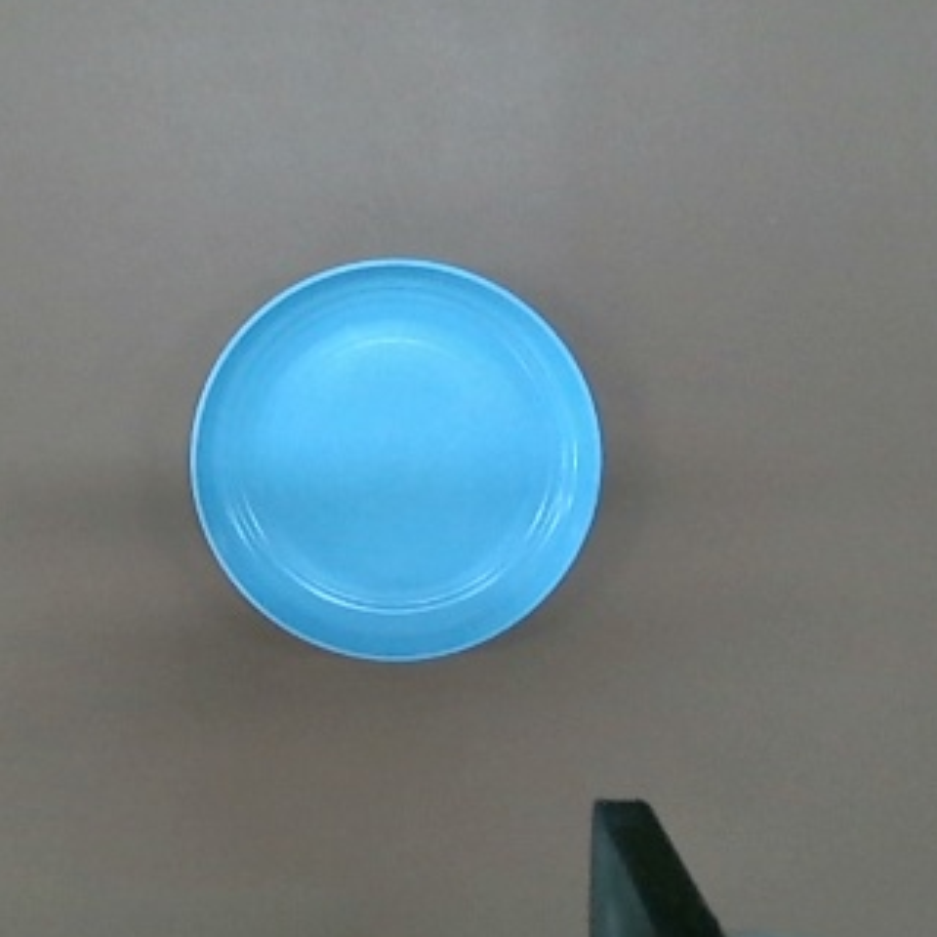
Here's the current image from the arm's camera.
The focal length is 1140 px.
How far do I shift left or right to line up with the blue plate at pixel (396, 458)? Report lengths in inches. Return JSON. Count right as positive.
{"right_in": 1.7}
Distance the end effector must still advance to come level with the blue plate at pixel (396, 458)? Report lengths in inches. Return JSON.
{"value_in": 15.8}
